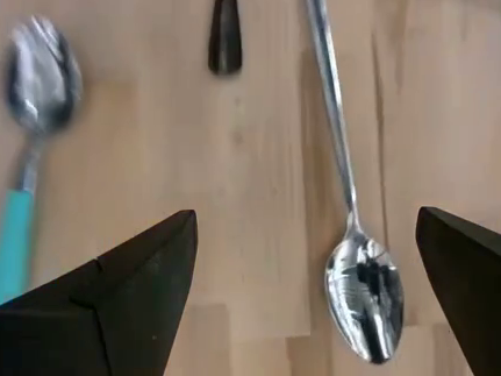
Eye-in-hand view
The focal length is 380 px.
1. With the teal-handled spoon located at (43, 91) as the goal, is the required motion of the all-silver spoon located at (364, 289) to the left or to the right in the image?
left
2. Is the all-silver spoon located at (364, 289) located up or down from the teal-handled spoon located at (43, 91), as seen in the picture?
down
